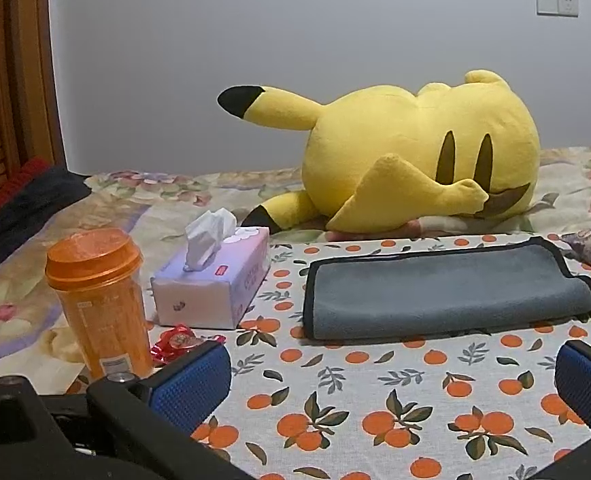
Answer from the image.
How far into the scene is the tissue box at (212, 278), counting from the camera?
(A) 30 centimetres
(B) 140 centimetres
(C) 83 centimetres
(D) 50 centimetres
D
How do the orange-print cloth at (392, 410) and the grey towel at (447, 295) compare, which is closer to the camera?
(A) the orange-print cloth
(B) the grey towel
A
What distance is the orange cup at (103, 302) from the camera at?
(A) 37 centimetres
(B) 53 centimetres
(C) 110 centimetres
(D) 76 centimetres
A
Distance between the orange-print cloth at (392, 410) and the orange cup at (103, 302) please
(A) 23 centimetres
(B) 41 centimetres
A
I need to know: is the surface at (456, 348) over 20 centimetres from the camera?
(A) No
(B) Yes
B
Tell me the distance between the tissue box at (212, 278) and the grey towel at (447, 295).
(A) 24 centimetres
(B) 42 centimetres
A
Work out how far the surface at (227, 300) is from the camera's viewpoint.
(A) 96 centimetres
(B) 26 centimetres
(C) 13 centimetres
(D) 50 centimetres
D
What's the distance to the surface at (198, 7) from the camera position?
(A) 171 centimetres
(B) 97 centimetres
A
